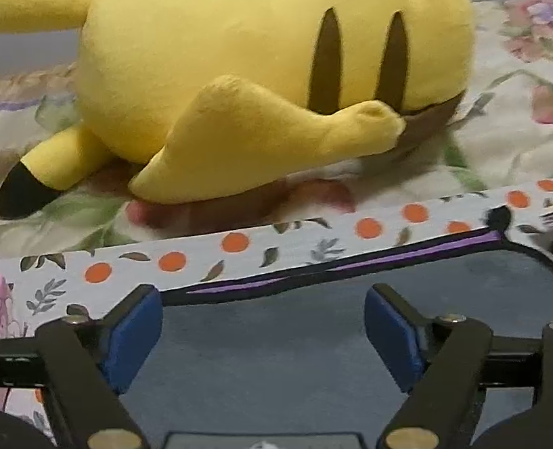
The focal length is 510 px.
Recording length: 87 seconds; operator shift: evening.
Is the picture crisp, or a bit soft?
A bit soft
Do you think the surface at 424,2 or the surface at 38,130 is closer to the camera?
The surface at 424,2
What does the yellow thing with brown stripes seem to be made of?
It seems to be made of soft, plush fabric.
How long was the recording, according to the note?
The recording was 87 seconds long.
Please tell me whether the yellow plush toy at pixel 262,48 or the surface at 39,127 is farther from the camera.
The surface at 39,127
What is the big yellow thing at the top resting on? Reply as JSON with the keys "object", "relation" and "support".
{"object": "yellow thing", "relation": "on", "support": "floral fabric"}
